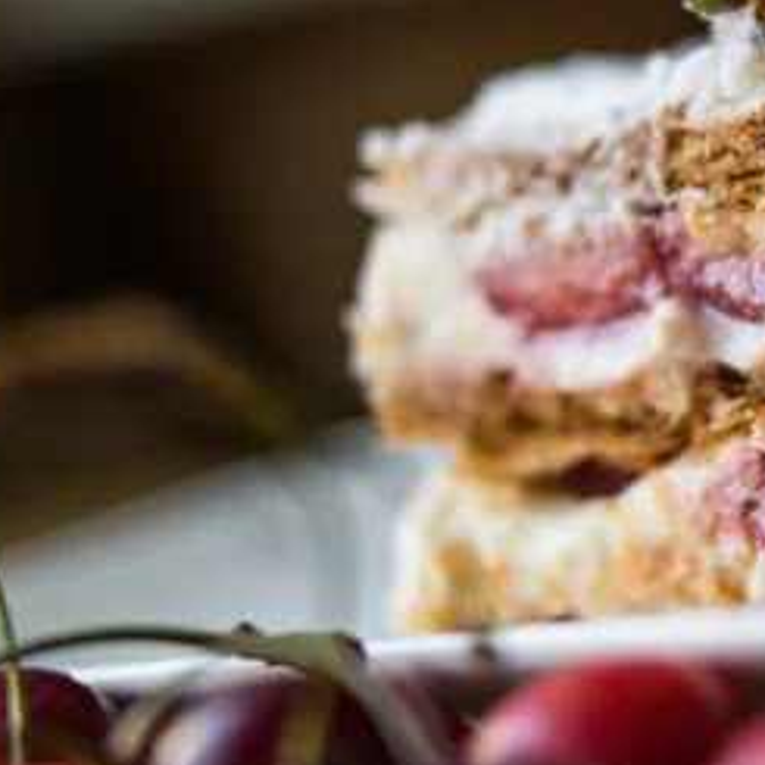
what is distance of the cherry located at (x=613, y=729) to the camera 19.7 cm.
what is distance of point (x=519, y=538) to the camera 30.4 cm.
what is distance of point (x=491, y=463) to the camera 30.7 cm.
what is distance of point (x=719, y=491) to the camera 28.5 cm.
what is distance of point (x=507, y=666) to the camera 22.3 cm.
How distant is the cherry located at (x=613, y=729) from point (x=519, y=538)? 10.8 cm.
